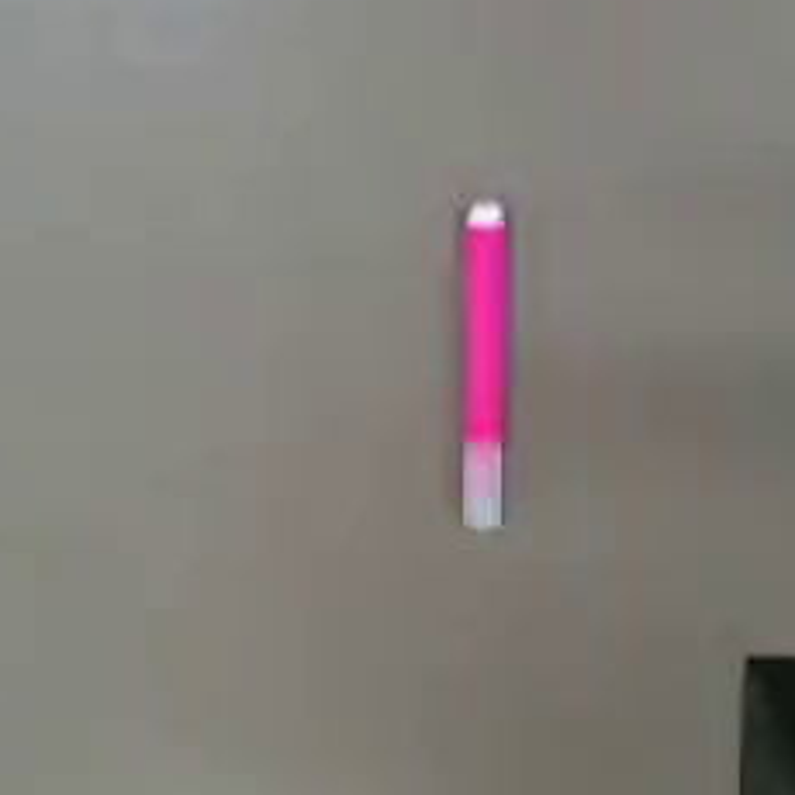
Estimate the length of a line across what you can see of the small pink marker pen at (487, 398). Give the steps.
Real span ≈ 13.5 cm
Opposite edges: (487, 202), (487, 530)
Span in the image = 530 - 202 = 328 px
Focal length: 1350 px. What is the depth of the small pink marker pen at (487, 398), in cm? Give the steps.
Depth = focal length × real span / span in the image = 1350 × 13.5 / 328 = 55.6 cm
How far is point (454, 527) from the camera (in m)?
0.563
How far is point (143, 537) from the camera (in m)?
0.568
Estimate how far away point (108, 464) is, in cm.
56.4
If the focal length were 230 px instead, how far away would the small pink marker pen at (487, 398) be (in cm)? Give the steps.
Depth = focal length × real span / span in the image = 230 × 13.5 / 328 = 9.5 cm
